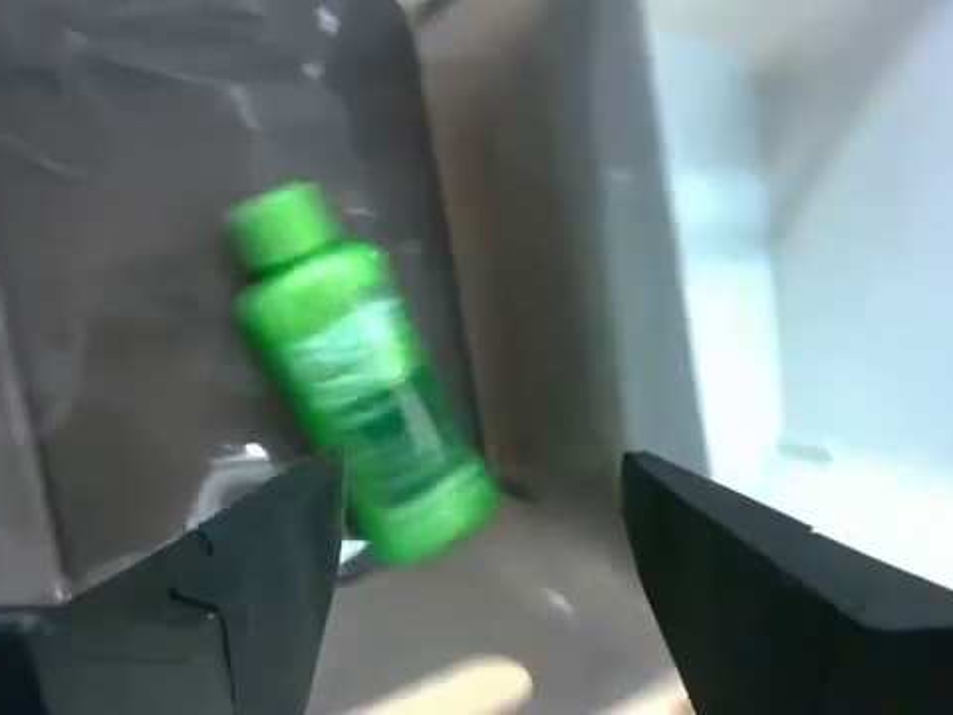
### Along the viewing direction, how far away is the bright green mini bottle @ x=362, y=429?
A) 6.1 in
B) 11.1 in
A)

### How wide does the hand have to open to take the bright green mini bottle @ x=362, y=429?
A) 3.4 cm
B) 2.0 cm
A)

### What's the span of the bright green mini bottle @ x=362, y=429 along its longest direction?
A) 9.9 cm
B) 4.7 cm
A)

